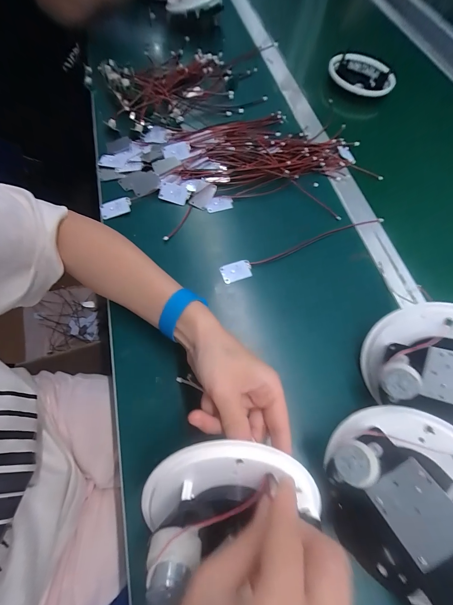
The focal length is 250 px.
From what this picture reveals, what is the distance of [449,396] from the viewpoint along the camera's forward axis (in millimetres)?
221

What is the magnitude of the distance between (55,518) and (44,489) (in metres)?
0.043

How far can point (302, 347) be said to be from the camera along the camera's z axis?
0.303 meters

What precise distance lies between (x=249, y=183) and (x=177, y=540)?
15.44 inches

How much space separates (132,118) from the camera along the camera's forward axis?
37.9cm

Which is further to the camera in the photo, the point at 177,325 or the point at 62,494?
the point at 62,494

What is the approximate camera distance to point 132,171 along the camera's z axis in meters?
0.366

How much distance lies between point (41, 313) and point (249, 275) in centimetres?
92.5

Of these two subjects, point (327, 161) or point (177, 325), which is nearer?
point (177, 325)

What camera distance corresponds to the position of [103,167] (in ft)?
1.213

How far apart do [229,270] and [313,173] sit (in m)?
0.225

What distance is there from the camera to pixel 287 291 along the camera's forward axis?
0.318 m

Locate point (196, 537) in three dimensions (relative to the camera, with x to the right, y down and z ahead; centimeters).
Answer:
(-1.8, 14.6, 15.8)

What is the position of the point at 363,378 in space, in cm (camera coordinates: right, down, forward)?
(15.0, 8.4, 27.9)

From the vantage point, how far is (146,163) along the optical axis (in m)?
0.366

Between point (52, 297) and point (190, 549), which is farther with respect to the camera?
point (52, 297)

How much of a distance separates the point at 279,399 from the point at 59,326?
98.2cm

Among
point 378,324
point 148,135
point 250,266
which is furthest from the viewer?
point 148,135

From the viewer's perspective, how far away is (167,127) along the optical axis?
408 millimetres

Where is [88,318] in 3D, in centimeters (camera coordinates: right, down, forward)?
(-52.7, 6.0, 97.1)

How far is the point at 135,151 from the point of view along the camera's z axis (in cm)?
38.4

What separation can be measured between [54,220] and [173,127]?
274 millimetres

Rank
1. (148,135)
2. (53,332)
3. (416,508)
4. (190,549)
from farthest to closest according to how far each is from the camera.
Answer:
(53,332), (148,135), (416,508), (190,549)
